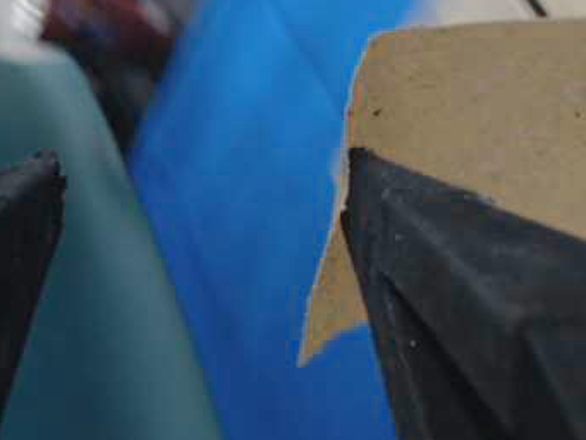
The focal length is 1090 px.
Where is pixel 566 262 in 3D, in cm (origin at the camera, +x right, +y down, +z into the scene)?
(2.7, 0.4, 11.3)

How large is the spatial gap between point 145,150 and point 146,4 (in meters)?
0.12

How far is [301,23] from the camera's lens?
0.57 meters

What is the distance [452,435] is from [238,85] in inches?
19.69

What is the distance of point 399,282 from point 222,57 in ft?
1.71

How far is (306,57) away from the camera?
56.0 centimetres

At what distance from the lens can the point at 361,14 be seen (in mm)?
525

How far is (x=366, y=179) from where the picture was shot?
0.15 metres

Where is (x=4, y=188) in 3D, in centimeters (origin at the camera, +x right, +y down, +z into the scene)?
(-3.7, -0.4, 14.0)

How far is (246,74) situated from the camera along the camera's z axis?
611mm

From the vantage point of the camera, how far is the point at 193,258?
623 millimetres

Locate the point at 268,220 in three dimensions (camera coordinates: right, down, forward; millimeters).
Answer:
(-12, 0, 561)

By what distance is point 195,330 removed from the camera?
23.81 inches

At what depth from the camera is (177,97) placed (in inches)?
26.99

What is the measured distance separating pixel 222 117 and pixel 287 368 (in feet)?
0.56

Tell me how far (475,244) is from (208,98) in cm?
53.9

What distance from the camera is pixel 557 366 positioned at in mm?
92

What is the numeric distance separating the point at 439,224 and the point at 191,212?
1.696ft
